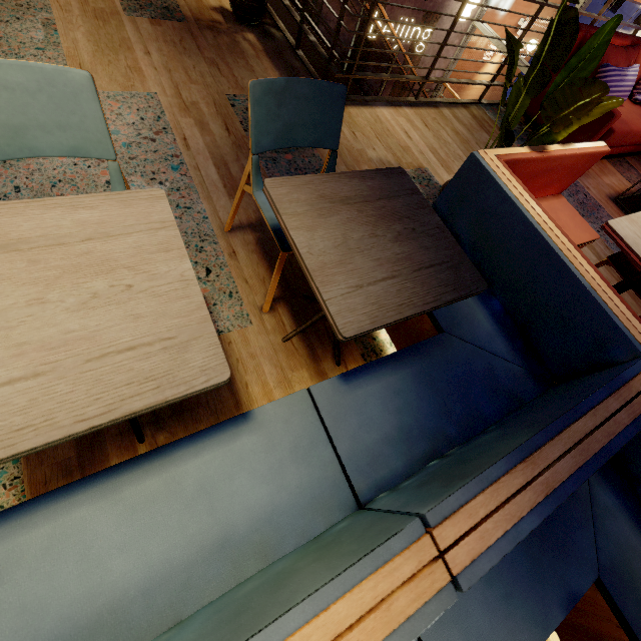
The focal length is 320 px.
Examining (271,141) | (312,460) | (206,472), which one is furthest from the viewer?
(271,141)

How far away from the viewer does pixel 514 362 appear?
1486mm

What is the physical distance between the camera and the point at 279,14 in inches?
175

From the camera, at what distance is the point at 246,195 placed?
210 cm

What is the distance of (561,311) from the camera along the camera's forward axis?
139 centimetres

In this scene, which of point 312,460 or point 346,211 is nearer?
point 312,460

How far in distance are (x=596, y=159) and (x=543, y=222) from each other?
1.23 metres

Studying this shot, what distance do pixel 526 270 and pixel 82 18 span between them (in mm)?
3638

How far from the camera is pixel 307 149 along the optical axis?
98.4 inches

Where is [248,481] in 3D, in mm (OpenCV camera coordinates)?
(-217, 486, 970)

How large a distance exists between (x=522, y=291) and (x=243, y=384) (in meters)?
1.39

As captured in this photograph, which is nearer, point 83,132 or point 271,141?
point 83,132

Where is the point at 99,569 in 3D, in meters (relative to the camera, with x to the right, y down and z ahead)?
(-0.55, 0.62, 0.79)

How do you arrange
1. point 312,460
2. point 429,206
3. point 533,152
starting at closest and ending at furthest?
point 312,460, point 429,206, point 533,152

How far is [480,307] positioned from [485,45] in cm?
994

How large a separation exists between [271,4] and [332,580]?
6.06 metres

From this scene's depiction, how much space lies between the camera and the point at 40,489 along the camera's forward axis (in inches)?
45.9

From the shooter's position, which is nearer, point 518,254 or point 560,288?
point 560,288

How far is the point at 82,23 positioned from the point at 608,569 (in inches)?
176

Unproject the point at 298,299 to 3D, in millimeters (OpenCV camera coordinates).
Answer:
(-124, -118, 1844)

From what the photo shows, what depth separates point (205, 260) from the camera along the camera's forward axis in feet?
5.88

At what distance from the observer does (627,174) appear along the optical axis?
4031 mm

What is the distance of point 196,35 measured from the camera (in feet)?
9.21
